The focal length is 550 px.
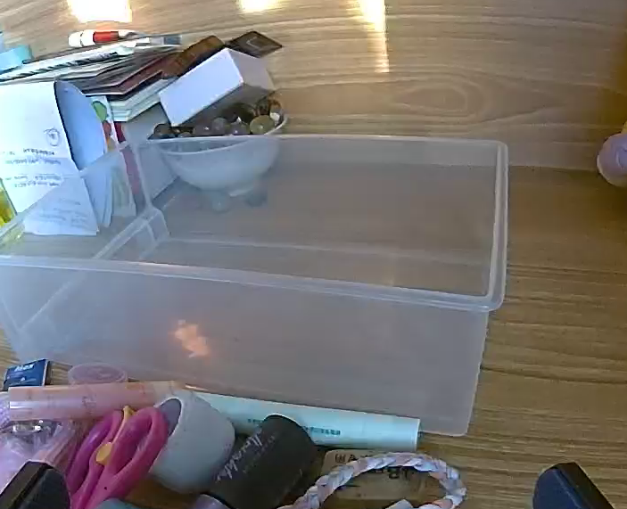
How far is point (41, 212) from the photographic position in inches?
11.72

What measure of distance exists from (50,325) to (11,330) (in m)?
0.04

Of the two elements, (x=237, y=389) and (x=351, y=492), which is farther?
(x=237, y=389)

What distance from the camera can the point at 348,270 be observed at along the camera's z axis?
335mm

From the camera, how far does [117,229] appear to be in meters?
0.36

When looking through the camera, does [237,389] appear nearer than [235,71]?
Yes

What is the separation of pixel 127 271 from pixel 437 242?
0.645 feet

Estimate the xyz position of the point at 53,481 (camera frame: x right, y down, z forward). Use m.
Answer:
(-0.052, 0.044, 0.094)

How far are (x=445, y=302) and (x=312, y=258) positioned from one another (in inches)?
6.99

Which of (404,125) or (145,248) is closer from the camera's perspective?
(145,248)

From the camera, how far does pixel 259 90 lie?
44.3 centimetres

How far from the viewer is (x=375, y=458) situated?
0.19 metres

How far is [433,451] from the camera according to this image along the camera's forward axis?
0.21 metres

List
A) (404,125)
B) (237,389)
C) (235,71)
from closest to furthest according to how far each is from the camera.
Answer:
(237,389), (235,71), (404,125)

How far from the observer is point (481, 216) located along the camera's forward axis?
12.69 inches

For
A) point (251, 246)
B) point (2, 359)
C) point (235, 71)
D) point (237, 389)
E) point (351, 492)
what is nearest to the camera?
point (351, 492)

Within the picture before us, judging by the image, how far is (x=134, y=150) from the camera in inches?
14.77

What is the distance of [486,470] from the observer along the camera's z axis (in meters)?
0.20

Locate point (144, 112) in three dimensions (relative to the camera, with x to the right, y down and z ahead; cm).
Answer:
(-13.7, -11.8, 42.8)

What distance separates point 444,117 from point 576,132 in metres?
0.11

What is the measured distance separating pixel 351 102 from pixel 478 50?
0.385 feet

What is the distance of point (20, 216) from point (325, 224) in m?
0.19

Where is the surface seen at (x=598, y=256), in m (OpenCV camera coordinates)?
(0.183, -0.003, 0.322)
